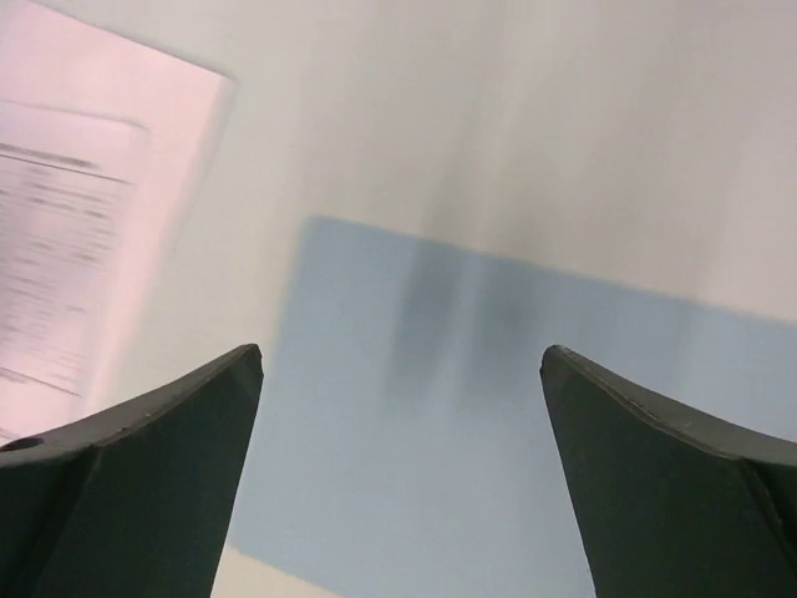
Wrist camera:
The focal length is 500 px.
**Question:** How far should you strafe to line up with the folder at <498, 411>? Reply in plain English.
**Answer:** The arm's lateral step to align the jaws with the folder at <498, 411> is 2 inches to the right.

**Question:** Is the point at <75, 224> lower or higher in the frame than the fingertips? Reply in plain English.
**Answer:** The point at <75, 224> is higher in the frame.

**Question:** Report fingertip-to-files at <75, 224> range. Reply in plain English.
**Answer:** Straight-line range from the fingertips to the files at <75, 224>: 12 inches.

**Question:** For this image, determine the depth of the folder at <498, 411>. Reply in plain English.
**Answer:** Relative to the camera, the folder at <498, 411> sits at a depth of 11 inches.

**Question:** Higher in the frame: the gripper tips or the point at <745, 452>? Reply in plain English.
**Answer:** The gripper tips are higher in the frame.

